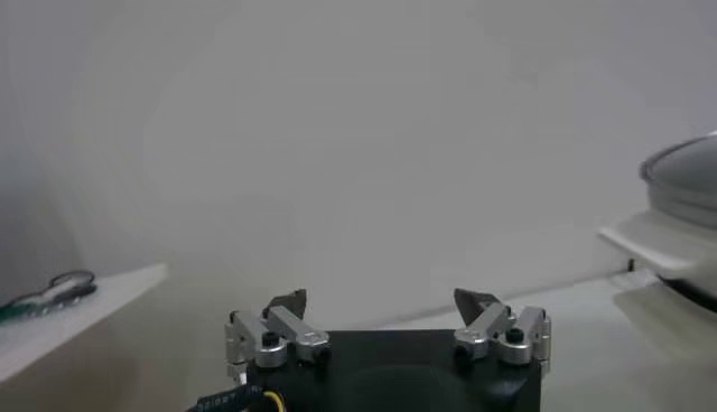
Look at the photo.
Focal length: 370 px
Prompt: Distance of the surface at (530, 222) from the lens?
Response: around 22.2 in

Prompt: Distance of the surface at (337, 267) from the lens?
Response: around 23.9 in

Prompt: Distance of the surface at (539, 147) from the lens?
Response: around 21.2 in

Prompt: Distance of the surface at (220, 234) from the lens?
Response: around 24.1 in

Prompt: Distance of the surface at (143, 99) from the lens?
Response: around 22.6 in

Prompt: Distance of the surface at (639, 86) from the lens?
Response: around 20.0 in

